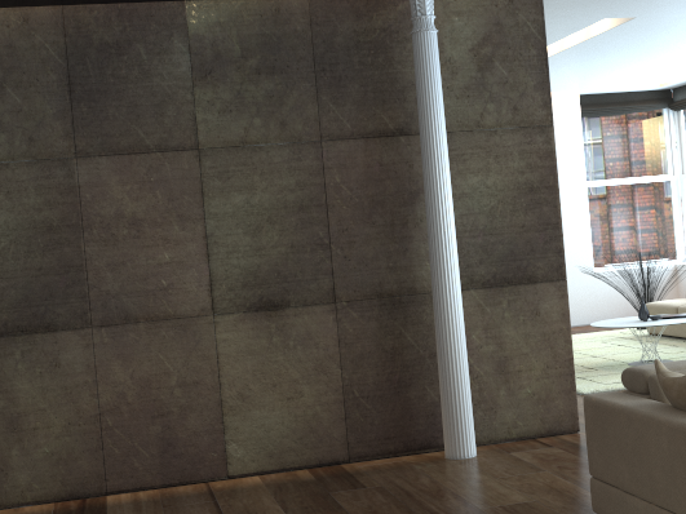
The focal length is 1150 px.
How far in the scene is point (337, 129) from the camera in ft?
23.3

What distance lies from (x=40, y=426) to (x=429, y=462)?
2.31 meters

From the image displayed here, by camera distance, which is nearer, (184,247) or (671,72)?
(184,247)

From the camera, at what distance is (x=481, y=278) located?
7.28 meters

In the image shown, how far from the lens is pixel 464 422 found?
6.93m

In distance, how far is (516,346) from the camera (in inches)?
289

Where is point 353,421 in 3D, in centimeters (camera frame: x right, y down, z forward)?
(7, 102, 711)

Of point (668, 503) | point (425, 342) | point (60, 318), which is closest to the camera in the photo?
point (668, 503)

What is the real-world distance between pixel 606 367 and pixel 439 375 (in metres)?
3.77

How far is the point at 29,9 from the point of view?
22.0 ft

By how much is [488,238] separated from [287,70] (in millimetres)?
1655

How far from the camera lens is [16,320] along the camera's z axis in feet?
22.0

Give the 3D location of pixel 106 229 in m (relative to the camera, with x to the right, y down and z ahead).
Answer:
(-1.40, -0.16, 6.81)

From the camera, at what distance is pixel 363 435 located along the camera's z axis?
7124mm

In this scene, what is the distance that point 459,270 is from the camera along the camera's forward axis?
7.26 m

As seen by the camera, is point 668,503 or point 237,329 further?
point 237,329

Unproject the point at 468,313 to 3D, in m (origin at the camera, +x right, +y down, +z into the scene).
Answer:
(0.80, 0.36, 7.26)

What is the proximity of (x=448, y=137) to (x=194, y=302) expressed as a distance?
74.9 inches

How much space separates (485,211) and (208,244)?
1768mm

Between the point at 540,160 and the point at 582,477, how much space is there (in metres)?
2.18

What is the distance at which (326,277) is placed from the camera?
708cm

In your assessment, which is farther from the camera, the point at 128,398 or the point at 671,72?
the point at 671,72

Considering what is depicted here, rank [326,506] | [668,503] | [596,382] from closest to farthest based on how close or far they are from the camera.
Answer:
1. [668,503]
2. [326,506]
3. [596,382]
